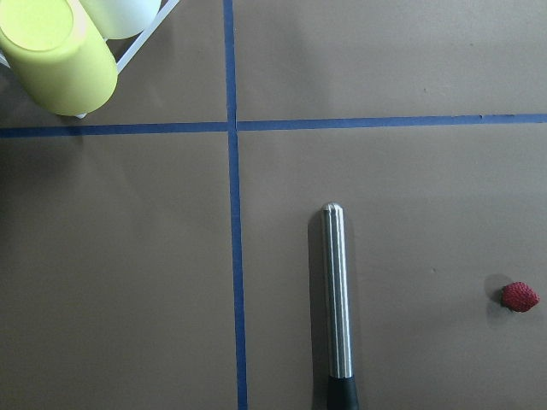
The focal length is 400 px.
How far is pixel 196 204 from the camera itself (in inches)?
15.99

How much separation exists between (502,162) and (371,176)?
144 mm

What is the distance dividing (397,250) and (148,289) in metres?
0.259

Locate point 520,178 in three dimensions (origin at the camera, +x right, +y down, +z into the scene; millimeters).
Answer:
(264, -31, 425)

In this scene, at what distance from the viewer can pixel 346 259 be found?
1.355ft

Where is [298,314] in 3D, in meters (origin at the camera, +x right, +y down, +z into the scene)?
(0.025, 0.111, 0.409)

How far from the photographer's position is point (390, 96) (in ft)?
1.376

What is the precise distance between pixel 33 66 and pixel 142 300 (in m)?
0.237

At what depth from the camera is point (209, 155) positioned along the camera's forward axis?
408 millimetres

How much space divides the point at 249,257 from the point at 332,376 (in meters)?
0.143

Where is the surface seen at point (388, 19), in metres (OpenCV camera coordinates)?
(0.121, -0.200, 0.421)

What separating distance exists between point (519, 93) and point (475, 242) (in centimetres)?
16.8

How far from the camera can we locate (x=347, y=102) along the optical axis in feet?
1.368

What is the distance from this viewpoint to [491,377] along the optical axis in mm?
418

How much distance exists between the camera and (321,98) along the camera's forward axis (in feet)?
1.363

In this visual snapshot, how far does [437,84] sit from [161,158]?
0.985 ft

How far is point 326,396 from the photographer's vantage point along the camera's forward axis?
16.08 inches

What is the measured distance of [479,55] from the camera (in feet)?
1.395

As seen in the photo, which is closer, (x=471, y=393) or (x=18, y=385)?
(x=18, y=385)
